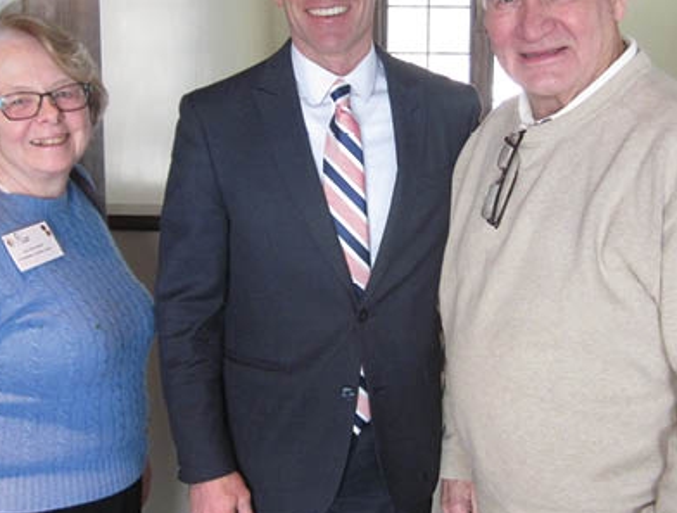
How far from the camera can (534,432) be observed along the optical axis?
122 cm

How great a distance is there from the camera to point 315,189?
1434 millimetres

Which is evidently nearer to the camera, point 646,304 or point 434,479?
point 646,304

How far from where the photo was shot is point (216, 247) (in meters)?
1.45

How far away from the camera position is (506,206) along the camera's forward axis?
4.15 ft

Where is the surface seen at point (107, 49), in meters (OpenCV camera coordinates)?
(-0.77, -0.69, 2.81)

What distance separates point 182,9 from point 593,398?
3.15m

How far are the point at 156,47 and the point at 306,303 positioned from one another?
7.46 ft

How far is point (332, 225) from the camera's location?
1435 mm

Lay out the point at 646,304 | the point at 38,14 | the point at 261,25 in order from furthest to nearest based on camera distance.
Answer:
the point at 261,25, the point at 38,14, the point at 646,304

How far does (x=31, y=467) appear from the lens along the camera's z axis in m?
1.26

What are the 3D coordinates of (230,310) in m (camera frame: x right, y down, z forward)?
(-0.19, 0.09, 1.51)

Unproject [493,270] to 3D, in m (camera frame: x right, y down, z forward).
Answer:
(0.22, 0.02, 1.24)

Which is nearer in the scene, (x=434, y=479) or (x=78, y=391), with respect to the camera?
(x=78, y=391)

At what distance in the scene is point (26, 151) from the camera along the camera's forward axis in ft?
4.25

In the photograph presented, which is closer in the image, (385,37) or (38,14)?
(38,14)

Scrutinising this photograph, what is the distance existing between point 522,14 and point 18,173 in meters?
0.81

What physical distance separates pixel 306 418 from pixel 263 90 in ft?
1.88

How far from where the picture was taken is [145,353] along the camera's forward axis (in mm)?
1445

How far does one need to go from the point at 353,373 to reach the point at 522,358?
35 centimetres

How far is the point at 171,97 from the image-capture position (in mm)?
3751

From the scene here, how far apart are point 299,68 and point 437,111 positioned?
26cm

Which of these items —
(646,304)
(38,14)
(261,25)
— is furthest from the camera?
(261,25)
